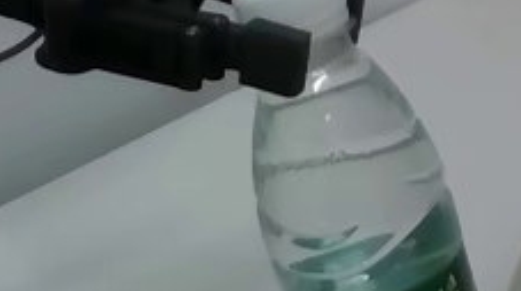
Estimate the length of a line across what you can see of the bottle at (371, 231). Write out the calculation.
True size ~ 5.7 cm
Endpoints: (274, 264), (452, 205)
Size in the image = sqrt((452 - 274)**2 + (264 - 205)**2) = 188 px
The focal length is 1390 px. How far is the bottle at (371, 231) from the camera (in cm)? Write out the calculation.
Distance = focal length * true size / size in the image = 1390 * 5.7 / 188 = 42.1 cm
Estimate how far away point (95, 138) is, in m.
0.899
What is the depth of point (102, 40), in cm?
40.4
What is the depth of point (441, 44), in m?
0.809
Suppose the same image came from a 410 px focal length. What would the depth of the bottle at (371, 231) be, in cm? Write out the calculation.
Distance = focal length * true size / size in the image = 410 * 5.7 / 188 = 12.4 cm
